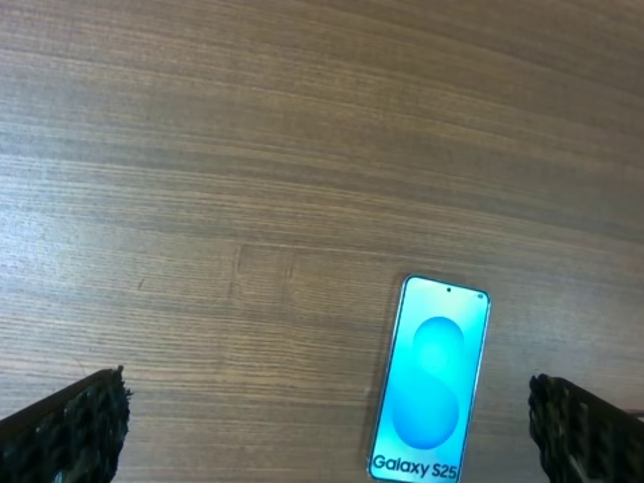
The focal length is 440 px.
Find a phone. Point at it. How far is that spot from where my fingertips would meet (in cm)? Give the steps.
Where the fingertips would meet: at (333, 396), depth ≈ 9.5 cm
Phone: at (442, 314), depth ≈ 32.1 cm
Forward = object depth - fingertip depth = 32.1 - 9.5 = 22.6 cm
Right of the fingertips ≈ 7.8 cm
Down from the fingertips ≈ 1.9 cm
Straight-line distance = √(forward² + right² + down²) = √(22.6² + 7.8² + 1.9²) = 24.0 cm
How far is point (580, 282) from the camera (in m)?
0.359
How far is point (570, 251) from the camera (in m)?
0.359
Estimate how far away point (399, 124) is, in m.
0.336
